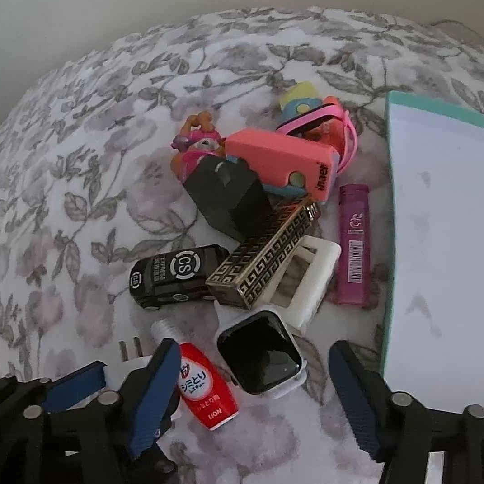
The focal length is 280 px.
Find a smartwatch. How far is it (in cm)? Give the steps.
Location: (261, 354)
Opposite edges: (225, 361), (287, 327)
Span in the image = √((287 − 225)² + (361 − 327)²) = 71 px
Real span ≈ 3.3 cm
Distance = focal length × real span ÷ span in the image = 280 × 3.3 ÷ 71 = 13.0 cm
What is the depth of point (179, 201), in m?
0.211
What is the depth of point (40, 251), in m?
0.236
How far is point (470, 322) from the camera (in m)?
0.138
